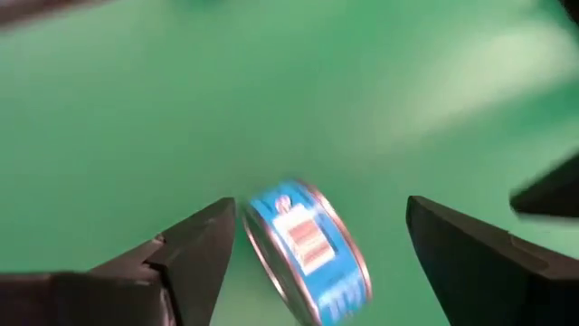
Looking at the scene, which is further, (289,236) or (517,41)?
(517,41)

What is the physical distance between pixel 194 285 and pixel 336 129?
19.6 centimetres

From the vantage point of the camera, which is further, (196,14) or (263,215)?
(196,14)

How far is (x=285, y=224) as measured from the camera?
0.136m

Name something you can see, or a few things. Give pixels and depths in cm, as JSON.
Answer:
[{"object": "blue tin", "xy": [308, 249], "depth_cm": 13.4}]

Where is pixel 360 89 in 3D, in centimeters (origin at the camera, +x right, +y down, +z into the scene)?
(6.6, -6.7, 26.8)

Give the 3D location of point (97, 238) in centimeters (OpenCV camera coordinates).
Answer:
(-11.8, 4.7, 18.0)

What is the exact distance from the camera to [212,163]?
21.2cm

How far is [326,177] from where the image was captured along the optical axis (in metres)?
0.238

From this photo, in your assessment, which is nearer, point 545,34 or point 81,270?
point 81,270

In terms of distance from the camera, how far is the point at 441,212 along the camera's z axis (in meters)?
0.090

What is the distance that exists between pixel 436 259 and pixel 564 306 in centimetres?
3.6

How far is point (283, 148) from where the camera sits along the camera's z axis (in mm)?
232

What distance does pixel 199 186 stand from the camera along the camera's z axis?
20.6 cm

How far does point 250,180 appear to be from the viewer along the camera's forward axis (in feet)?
0.715

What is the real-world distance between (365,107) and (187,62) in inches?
6.07

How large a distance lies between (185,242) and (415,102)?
0.273m

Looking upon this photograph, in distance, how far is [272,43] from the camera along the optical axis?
0.249 meters
